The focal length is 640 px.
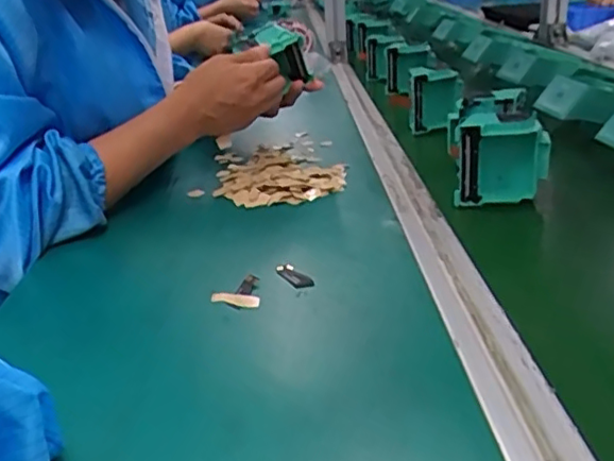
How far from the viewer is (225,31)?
1432 mm

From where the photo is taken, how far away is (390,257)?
481mm

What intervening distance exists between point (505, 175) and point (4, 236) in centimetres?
43.1

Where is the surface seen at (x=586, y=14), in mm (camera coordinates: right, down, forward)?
(573, -443, 1311)

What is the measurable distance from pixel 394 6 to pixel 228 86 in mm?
1424

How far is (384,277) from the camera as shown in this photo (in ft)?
1.504

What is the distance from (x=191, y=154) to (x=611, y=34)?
77.0cm

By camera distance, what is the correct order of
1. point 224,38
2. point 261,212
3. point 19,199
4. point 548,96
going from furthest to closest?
point 224,38 > point 548,96 > point 261,212 > point 19,199

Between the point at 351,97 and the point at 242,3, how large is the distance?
1076 mm

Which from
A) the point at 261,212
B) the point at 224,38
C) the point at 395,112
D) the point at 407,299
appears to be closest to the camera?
the point at 407,299

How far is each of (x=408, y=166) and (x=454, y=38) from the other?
79.2 cm

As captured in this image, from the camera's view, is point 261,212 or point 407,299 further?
point 261,212

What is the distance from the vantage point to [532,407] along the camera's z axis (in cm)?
31.4

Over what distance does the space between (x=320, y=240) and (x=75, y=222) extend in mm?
213

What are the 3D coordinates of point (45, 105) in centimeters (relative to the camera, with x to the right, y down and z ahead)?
(-23.5, -11.2, 57.5)

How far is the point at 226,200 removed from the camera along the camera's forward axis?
0.615 meters

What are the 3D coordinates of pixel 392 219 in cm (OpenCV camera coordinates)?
(7.2, -0.9, 53.8)

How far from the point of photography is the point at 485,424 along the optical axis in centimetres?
30.8

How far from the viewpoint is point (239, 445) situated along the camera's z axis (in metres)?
0.457

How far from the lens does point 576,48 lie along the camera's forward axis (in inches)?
45.72

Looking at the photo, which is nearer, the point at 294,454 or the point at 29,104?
the point at 294,454

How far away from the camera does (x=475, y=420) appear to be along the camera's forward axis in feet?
1.028

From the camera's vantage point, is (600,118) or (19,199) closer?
(19,199)
